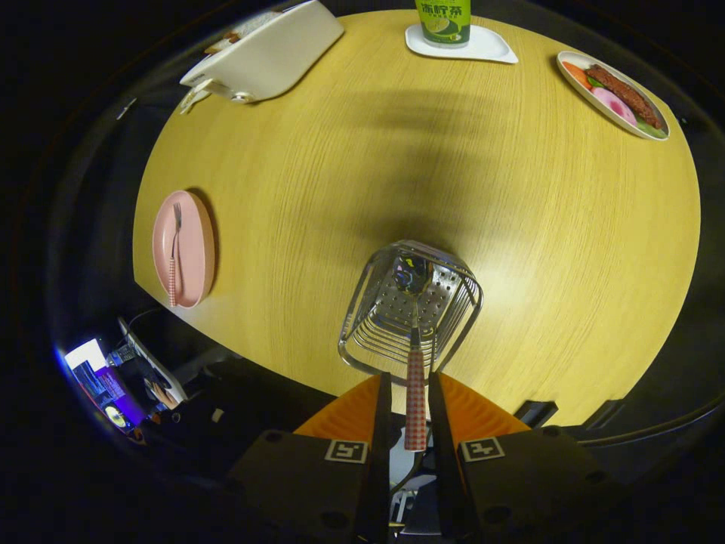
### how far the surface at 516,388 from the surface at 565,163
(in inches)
12.5 in.

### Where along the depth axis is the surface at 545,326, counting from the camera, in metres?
0.213 m.

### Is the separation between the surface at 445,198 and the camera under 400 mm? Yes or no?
Yes.

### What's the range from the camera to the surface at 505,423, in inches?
2.7 in.

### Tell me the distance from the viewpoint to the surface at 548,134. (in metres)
0.168 m.

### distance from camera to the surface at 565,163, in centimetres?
17.0 cm.

